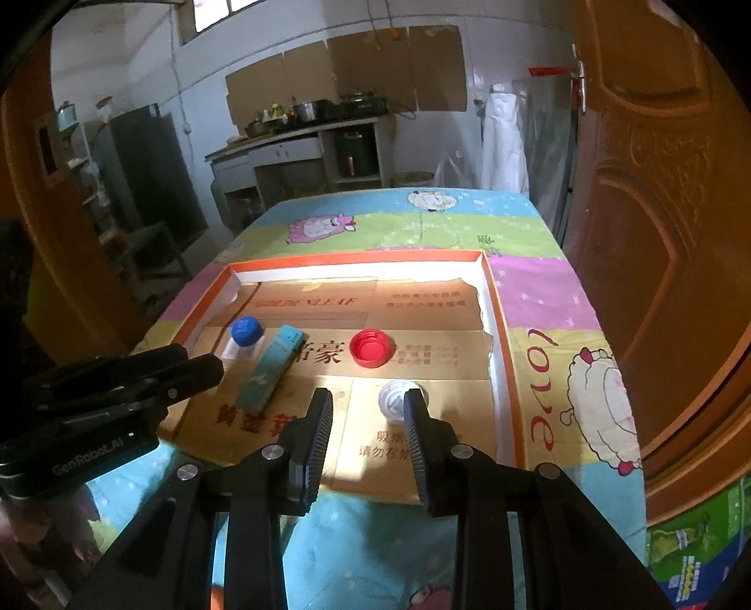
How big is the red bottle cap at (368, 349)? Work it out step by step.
Real size ≈ 3.2 cm
Edge pixels: (353, 357), (390, 338)
Size in the image = sqrt((390 - 353)^2 + (357 - 338)^2) = 42 px
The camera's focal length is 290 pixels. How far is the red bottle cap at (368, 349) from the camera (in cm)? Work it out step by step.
Distance from the camera = focal length * real size / size in the image = 290 * 3.2 / 42 = 22.1 cm
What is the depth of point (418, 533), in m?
0.132
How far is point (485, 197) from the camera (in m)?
0.465
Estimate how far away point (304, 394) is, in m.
0.212
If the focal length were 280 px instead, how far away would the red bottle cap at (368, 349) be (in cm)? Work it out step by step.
Distance from the camera = focal length * real size / size in the image = 280 * 3.2 / 42 = 21.3 cm
